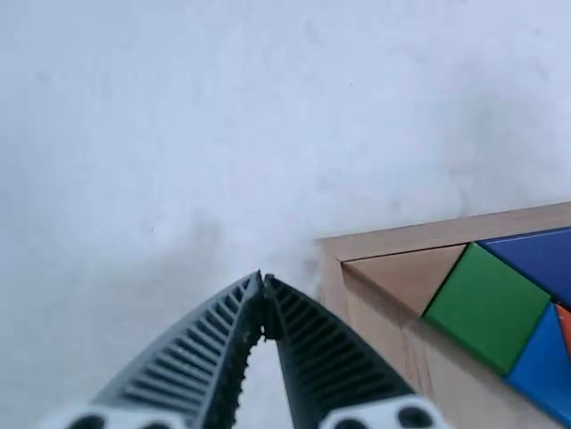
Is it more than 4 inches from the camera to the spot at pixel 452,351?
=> yes
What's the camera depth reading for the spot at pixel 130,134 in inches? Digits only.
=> 6.1
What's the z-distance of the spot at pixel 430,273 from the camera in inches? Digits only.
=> 5.7
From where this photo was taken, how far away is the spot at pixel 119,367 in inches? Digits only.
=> 5.5
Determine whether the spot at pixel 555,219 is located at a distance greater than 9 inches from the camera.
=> no
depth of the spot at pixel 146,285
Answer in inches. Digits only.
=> 5.7
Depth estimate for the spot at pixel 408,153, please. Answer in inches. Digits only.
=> 6.2
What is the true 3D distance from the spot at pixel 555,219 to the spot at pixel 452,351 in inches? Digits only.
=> 2.4
